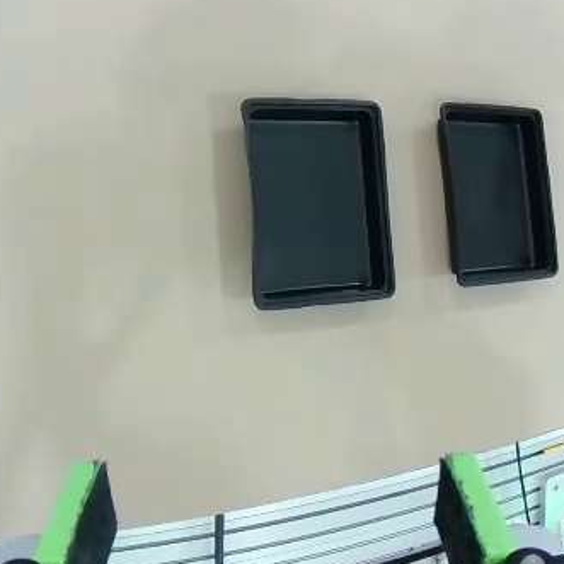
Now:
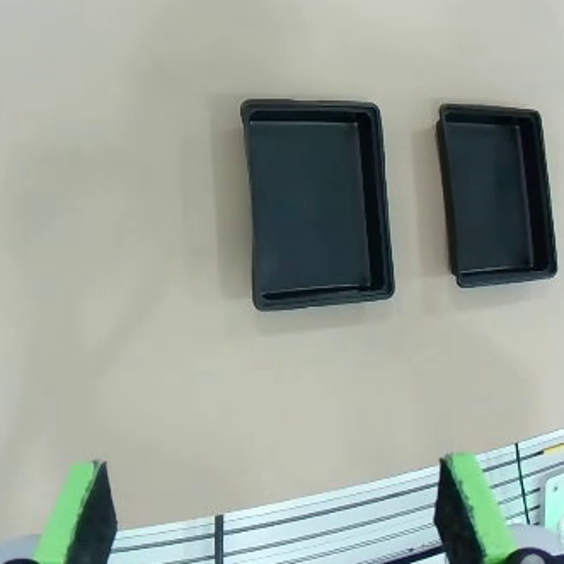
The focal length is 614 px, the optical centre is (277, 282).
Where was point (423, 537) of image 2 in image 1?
[422, 537]
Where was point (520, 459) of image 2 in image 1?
[520, 458]
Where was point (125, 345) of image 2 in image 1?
[125, 343]
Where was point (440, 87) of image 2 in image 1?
[441, 86]
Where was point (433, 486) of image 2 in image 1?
[432, 486]
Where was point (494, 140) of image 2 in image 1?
[495, 139]
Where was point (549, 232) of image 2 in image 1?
[550, 231]
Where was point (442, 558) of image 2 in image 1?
[441, 557]
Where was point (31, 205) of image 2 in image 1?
[31, 203]
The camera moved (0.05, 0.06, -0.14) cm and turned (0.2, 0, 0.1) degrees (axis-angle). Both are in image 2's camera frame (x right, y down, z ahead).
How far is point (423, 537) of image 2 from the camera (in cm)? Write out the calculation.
Same point in image 1: (422, 537)
Lens distortion: too large to triangulate
Depth by eye: about 78.7 cm
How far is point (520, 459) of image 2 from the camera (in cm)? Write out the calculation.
Same point in image 1: (520, 458)
Lens distortion: too large to triangulate
Depth by eye: about 81.7 cm
